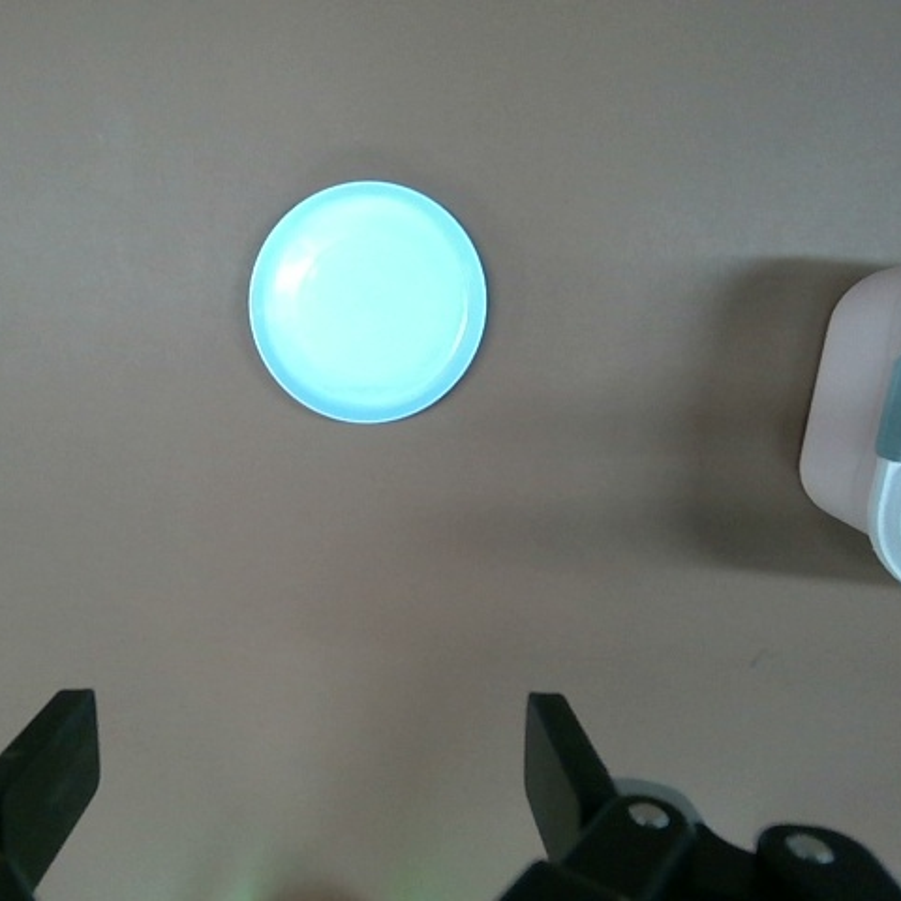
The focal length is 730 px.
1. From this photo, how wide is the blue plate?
I'd put it at 7.2 inches.
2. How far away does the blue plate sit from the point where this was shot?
Approximately 22.7 inches.
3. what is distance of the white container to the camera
17.5 inches from the camera.
